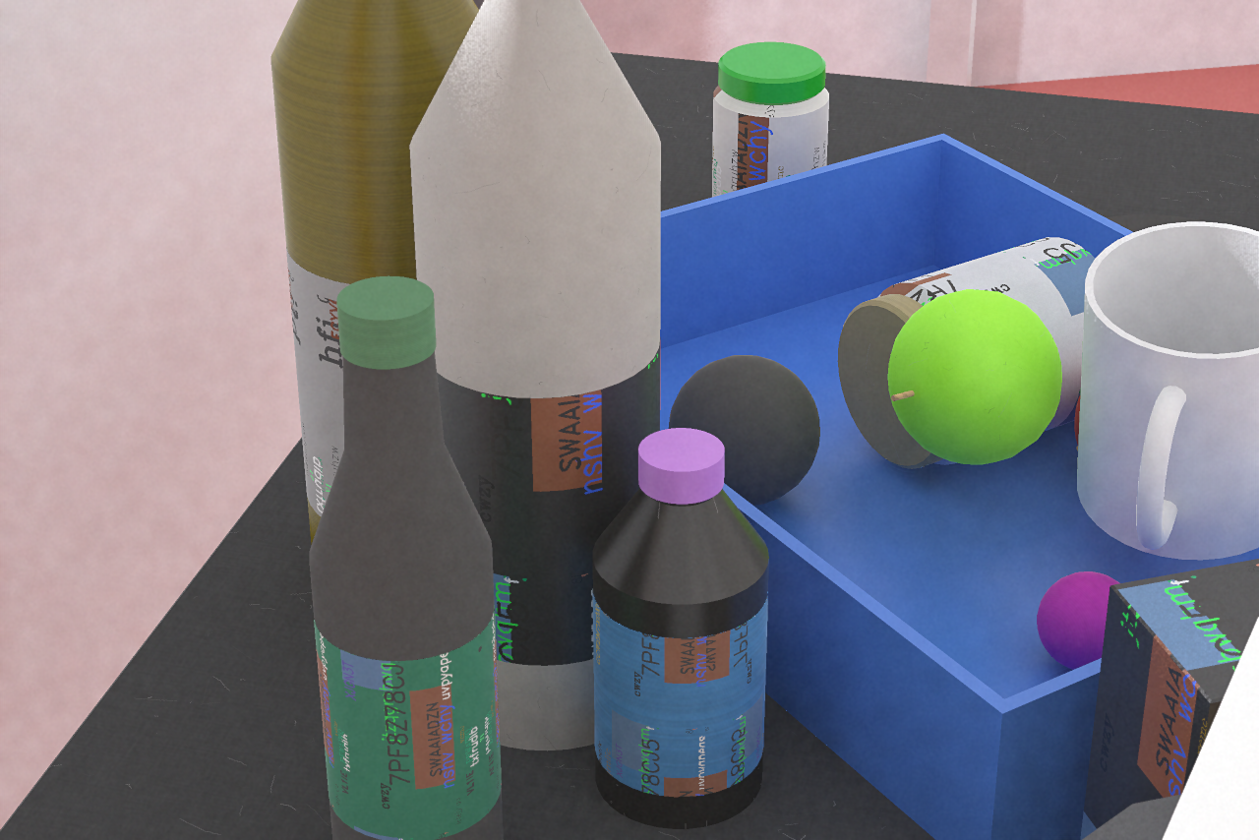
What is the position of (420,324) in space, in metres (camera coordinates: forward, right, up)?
(0.730, -0.064, 0.029)

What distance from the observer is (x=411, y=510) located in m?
0.753

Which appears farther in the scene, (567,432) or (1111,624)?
(567,432)

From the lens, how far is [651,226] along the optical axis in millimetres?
833

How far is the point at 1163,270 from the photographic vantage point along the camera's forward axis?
976 millimetres

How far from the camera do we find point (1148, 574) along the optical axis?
1.012 meters

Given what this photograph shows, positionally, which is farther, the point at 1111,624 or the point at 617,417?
the point at 617,417

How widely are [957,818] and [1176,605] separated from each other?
0.417 feet

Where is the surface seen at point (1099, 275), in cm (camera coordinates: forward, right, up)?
(95.2, 18.8, 5.8)

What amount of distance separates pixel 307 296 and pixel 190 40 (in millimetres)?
561

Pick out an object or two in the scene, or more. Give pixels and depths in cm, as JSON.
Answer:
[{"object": "jar", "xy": [768, 115], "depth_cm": 125.6}, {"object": "bottle", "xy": [680, 642], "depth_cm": 83.1}]

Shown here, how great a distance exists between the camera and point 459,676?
2.559 ft

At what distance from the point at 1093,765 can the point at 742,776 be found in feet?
0.426

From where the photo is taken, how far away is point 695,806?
86.8 centimetres

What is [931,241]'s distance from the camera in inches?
49.67

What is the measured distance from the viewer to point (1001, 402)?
0.962m

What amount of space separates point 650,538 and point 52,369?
1.963 ft

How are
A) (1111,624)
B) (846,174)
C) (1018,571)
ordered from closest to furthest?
(1111,624) < (1018,571) < (846,174)
